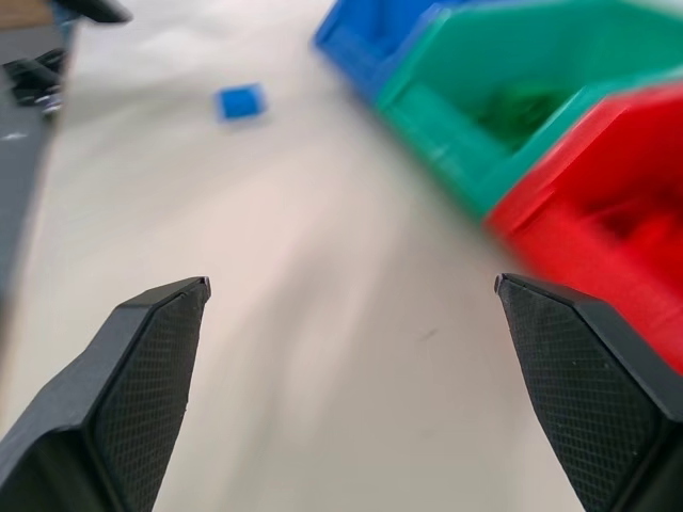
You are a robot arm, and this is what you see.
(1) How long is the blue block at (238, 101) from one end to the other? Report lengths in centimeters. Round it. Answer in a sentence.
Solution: The length of the blue block at (238, 101) is about 3 centimeters.
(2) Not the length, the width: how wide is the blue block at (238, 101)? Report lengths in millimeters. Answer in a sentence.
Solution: To fit around the blue block at (238, 101), the fingers should spread 21 millimeters.
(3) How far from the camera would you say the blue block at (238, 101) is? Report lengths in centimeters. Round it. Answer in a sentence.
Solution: Measured from the camera, the blue block at (238, 101) is 30 centimeters away.
